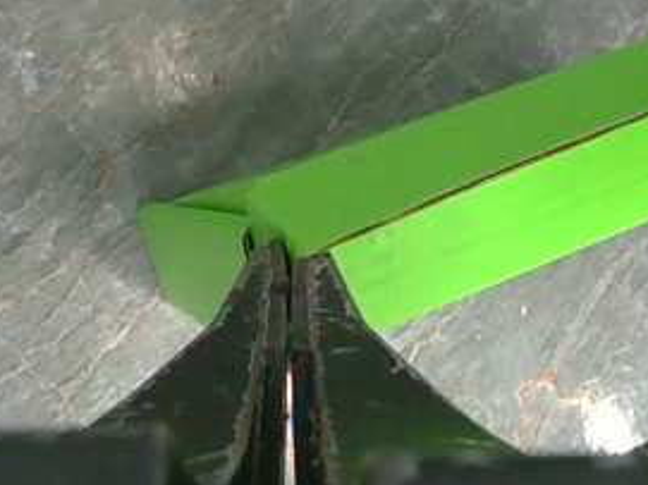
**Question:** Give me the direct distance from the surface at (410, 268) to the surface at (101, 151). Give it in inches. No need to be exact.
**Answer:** around 4 in

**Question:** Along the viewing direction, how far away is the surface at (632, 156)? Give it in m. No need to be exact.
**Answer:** around 0.18 m

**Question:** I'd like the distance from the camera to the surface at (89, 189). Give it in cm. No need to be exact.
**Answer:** around 22 cm

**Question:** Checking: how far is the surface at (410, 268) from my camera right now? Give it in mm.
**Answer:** around 163 mm

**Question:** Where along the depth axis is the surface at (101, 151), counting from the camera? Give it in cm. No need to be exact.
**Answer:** around 22 cm

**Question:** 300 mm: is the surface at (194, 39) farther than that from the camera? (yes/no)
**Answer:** no

